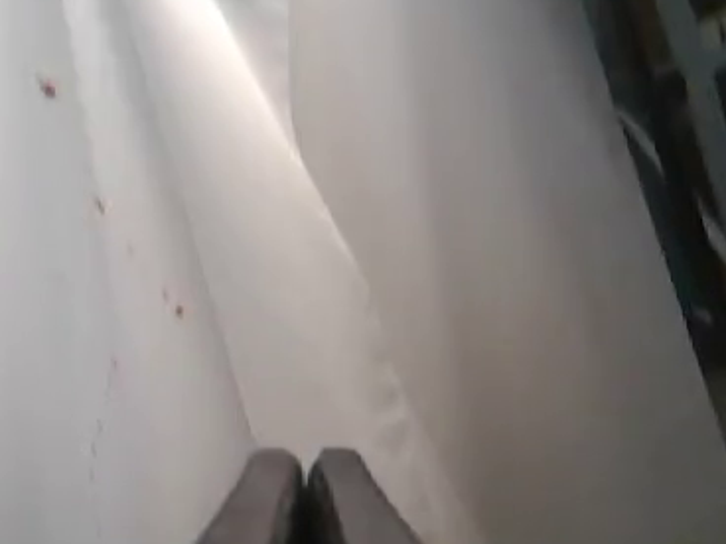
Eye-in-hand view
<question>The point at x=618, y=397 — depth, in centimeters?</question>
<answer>93.4 centimeters.</answer>
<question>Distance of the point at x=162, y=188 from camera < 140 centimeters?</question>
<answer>Yes.</answer>
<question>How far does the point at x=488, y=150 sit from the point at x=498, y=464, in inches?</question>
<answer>11.5 inches.</answer>
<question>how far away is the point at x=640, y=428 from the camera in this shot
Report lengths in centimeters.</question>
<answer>93.9 centimeters.</answer>
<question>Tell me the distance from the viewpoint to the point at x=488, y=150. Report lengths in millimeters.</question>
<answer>904 millimeters.</answer>
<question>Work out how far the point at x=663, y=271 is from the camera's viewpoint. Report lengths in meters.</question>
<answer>0.929 meters.</answer>
